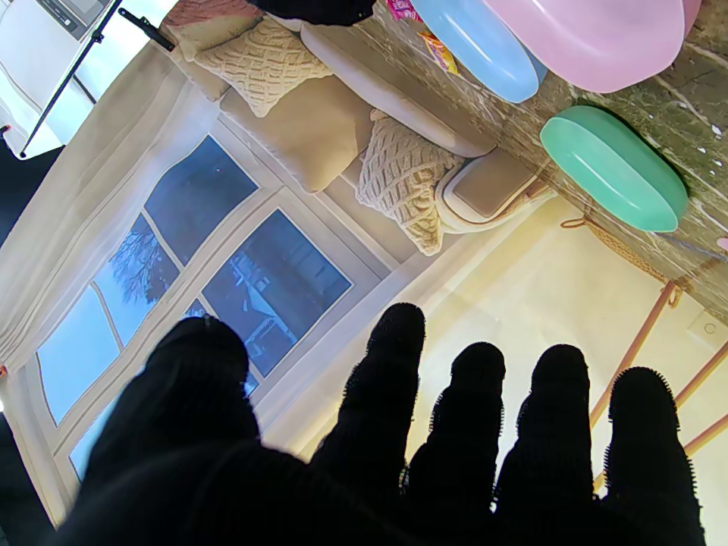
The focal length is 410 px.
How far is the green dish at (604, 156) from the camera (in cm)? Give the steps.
Actual size ≈ 12.2 cm
Opposite edges: (558, 113), (677, 224)
Size in pixels = sqrt((677 - 558)^2 + (224 - 113)^2) = 163 px
Distance = focal length * actual size / size in pixels = 410 * 12.2 / 163 = 30.7 cm
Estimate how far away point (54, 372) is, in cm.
82.5
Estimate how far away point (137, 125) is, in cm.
91.5
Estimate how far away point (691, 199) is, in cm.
30.9
